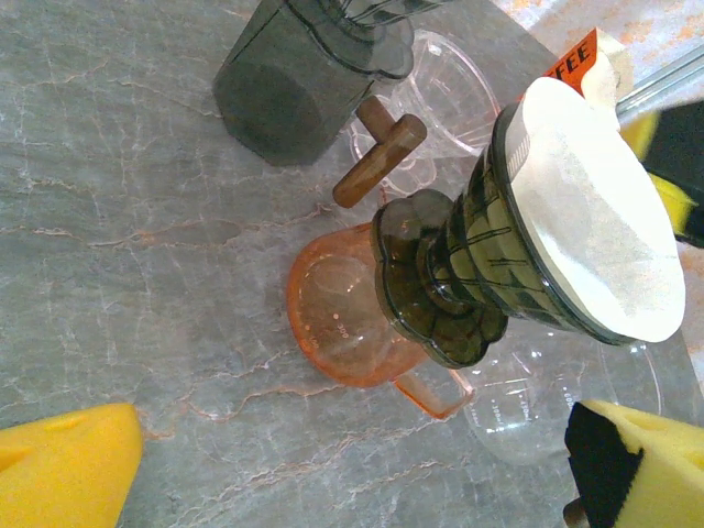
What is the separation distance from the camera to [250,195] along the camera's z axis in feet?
0.93

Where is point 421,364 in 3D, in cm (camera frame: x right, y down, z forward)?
(5.6, 7.4, 32.2)

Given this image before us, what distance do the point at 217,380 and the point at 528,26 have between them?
75.3cm

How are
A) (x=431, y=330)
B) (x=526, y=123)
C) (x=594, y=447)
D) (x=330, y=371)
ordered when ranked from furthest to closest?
1. (x=330, y=371)
2. (x=431, y=330)
3. (x=526, y=123)
4. (x=594, y=447)

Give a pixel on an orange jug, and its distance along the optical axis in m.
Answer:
(337, 319), 0.278 m

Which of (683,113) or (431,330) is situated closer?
(431,330)

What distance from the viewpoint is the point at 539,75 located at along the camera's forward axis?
0.67 metres

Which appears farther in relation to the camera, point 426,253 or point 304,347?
point 304,347

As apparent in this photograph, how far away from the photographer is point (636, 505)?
2.85 inches

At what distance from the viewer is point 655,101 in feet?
2.67

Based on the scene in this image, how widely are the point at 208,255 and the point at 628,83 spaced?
50.3 cm

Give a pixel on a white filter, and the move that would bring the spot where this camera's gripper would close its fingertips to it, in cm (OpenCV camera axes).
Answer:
[600, 220], offset (8.4, -5.0, 5.1)

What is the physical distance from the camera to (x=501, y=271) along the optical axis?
159 millimetres

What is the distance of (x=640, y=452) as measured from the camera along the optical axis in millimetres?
71

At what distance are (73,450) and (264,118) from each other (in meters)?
0.24

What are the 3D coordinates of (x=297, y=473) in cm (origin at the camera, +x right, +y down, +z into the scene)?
(-2.7, 11.6, 24.1)

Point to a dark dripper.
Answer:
[484, 275]

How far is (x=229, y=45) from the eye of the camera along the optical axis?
315mm

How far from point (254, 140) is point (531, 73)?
0.54 meters

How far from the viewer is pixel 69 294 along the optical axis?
0.673 feet
